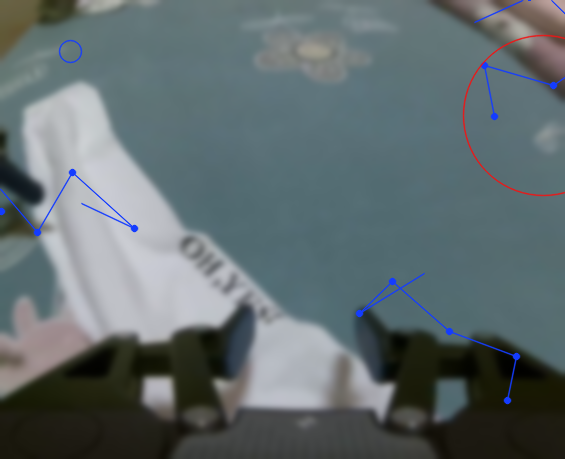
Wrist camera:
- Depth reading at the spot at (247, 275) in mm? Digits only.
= 224
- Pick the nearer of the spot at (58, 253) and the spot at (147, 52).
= spot at (58, 253)
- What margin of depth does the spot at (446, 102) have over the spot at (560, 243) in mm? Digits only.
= 133
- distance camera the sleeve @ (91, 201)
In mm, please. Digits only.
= 248
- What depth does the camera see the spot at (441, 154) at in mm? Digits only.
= 320
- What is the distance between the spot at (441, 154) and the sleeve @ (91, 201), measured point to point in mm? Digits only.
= 322
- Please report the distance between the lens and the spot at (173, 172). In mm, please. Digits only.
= 279
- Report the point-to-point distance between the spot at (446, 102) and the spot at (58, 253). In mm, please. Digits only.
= 445
